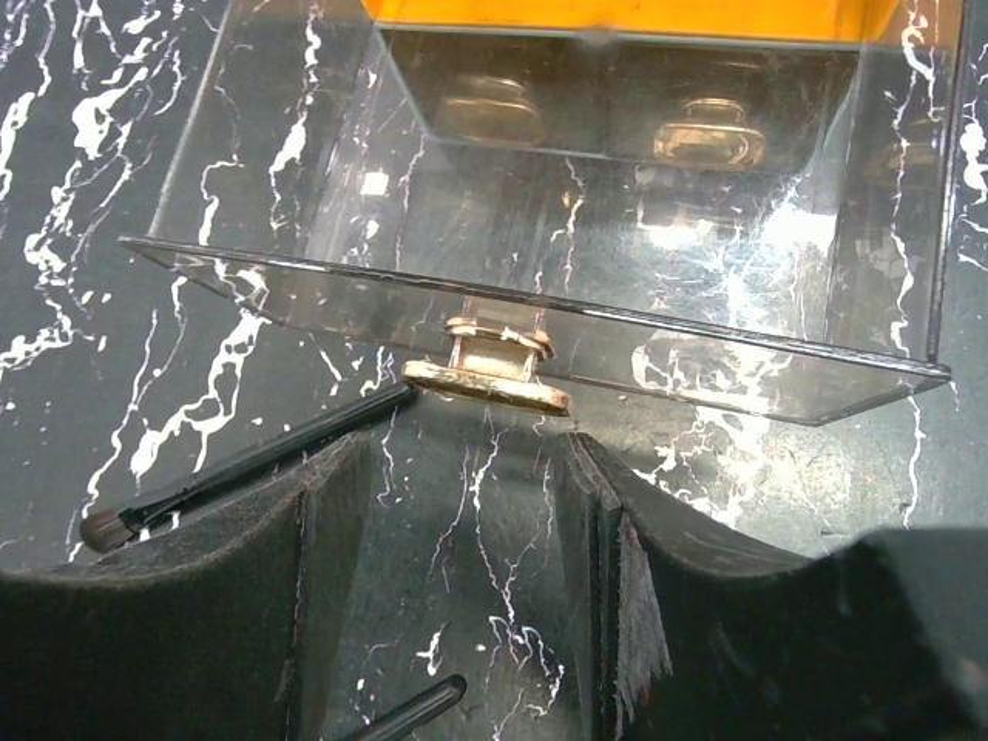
- Would moving the gripper 90 mm in its pointing direction leave it still before the thin brush at column 108, row 528? (Y/N)
- N
- Which way is the thin brush at column 108, row 528 from the gripper, left or right?
- Easy: left.
